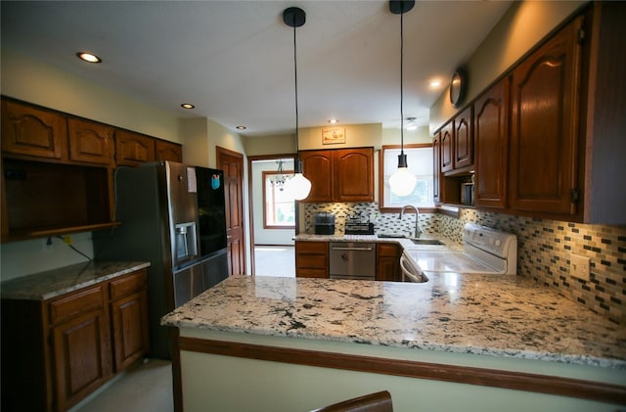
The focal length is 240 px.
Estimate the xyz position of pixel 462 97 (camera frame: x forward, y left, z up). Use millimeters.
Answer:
(1934, -1194, 869)

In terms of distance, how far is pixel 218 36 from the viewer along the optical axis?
1.54 metres

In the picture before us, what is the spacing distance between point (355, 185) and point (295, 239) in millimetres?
1176

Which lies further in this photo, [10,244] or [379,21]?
[10,244]

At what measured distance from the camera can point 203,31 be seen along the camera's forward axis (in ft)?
4.90

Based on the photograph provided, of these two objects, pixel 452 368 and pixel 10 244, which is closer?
pixel 452 368

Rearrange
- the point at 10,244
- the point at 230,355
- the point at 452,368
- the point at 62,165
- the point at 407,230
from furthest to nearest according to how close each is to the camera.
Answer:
1. the point at 407,230
2. the point at 62,165
3. the point at 10,244
4. the point at 230,355
5. the point at 452,368

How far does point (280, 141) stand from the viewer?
4.09 m

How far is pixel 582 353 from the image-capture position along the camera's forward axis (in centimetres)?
84

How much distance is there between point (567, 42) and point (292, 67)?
159 centimetres

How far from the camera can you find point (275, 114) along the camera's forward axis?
3084 mm

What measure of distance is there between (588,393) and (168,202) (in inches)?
109

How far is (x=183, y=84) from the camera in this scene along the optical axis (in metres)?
2.21

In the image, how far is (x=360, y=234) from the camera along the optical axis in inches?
140

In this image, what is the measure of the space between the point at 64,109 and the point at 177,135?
1.21 m

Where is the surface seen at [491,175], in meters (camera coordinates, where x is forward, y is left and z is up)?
(1.48, -1.09, 0.19)

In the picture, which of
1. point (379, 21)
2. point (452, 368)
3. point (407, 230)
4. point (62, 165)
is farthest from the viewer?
point (407, 230)

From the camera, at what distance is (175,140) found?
3082mm

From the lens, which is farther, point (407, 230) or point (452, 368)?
point (407, 230)

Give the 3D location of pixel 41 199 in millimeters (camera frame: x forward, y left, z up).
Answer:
(2002, 2250, 57)

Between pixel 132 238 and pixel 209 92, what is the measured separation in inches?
62.1

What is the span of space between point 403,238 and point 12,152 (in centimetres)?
375

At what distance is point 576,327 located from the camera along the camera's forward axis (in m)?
1.00
